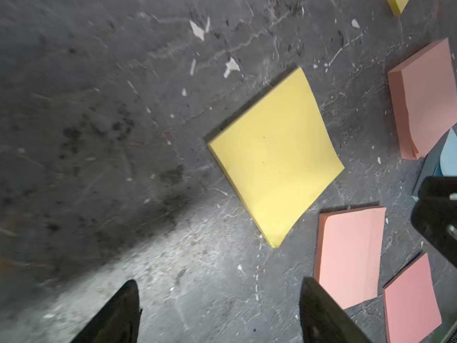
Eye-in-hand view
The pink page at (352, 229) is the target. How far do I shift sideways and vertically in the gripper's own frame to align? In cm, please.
right 10.2cm, then down 3.9cm
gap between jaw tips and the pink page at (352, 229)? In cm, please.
~13.5cm
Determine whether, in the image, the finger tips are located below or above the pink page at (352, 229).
below
